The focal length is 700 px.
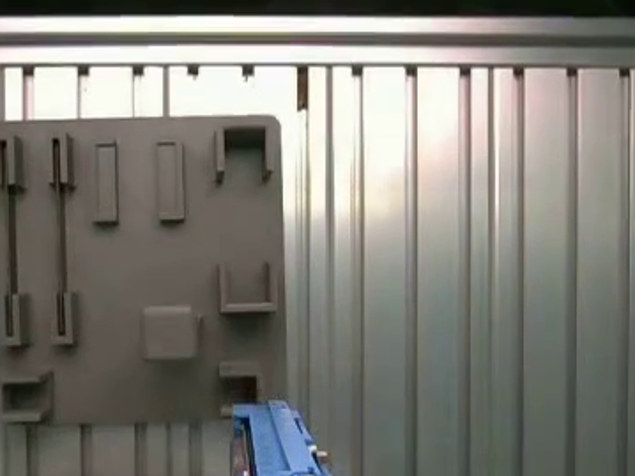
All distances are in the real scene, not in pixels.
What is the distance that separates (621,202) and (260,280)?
0.908 feet

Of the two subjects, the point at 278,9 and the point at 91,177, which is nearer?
the point at 91,177

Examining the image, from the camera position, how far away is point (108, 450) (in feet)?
1.585

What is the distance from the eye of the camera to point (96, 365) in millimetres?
480

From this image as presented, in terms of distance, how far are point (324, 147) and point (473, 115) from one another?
0.113 meters

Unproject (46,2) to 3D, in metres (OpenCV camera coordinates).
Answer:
(-0.518, -0.449, 1.334)

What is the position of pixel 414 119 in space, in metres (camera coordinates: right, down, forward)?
(0.070, -0.086, 0.538)

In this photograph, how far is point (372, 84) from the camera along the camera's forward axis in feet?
1.760

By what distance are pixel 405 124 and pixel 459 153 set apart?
0.044 metres

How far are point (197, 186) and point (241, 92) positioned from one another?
7.8cm

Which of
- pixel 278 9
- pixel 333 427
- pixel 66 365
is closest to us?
pixel 66 365

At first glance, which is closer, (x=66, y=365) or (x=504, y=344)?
(x=66, y=365)

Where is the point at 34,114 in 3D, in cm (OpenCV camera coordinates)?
(-20.5, -9.0, 49.9)

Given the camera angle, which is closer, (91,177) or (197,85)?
(91,177)

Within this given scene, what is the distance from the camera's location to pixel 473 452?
0.521 metres

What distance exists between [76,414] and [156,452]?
0.064m

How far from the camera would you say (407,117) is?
21.18 inches

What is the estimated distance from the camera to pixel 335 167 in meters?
0.527

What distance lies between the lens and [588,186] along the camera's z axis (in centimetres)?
55.2

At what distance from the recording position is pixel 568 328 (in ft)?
1.774

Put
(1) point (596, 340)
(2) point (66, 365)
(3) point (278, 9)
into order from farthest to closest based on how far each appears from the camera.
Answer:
(3) point (278, 9)
(1) point (596, 340)
(2) point (66, 365)

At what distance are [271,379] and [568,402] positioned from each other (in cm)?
22.4

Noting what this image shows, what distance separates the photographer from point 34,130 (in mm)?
487
